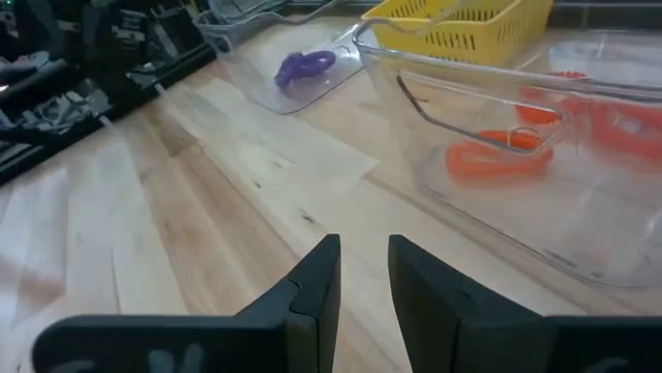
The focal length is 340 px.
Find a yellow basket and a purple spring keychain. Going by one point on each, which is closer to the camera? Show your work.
Yellow basket: at (488, 30), depth ≈ 25.4 cm
Purple spring keychain: at (302, 65), depth ≈ 41.7 cm
Compare the depths: 25.4 < 41.7
Closer: yellow basket
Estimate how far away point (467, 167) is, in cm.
22.5
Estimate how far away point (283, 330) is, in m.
0.04
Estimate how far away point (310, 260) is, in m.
0.09
